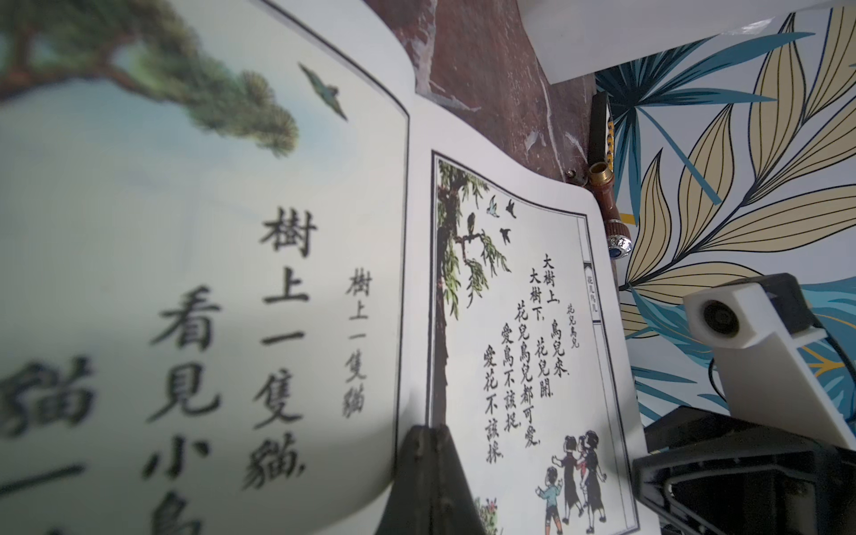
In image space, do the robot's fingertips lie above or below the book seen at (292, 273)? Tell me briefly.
The robot's fingertips appear below the book seen at (292, 273) in the image.
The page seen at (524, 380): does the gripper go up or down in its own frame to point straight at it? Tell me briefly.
You'd move down.
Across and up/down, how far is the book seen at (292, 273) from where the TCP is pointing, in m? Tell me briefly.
Slide 0.031 m left and 0.056 m up.
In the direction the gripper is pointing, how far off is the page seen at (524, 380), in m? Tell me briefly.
Approx. 0.042 m.
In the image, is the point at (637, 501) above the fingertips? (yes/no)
No.
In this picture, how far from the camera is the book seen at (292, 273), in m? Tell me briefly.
0.068 m.
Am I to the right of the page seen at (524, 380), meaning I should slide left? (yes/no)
No.
